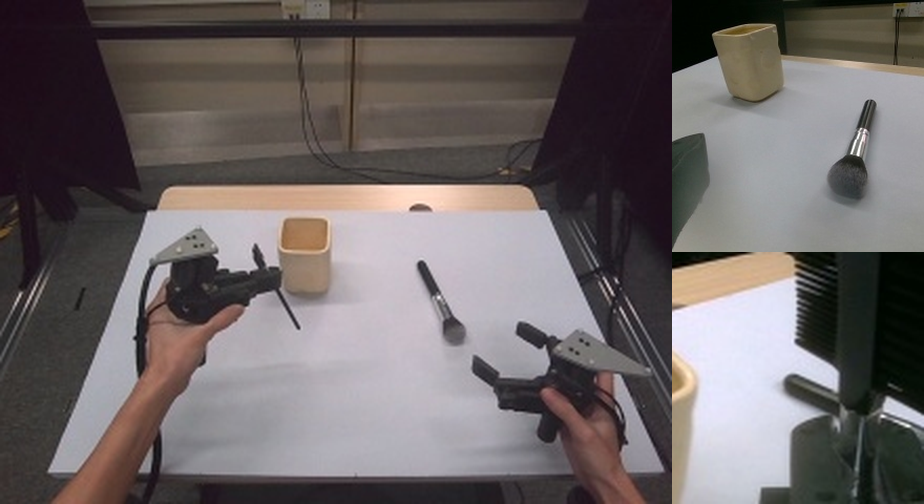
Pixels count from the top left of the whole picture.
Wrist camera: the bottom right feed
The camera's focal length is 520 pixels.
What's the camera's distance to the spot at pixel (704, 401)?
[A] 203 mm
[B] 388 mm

B

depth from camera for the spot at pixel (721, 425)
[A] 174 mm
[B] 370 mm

B

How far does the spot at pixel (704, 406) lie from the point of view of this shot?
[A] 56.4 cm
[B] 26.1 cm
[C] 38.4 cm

C

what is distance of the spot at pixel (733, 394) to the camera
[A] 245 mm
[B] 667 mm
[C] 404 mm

C

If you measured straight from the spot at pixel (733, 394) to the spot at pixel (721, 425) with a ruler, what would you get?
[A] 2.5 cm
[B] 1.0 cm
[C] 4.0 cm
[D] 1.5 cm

C

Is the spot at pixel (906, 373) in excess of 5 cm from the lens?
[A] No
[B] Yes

B

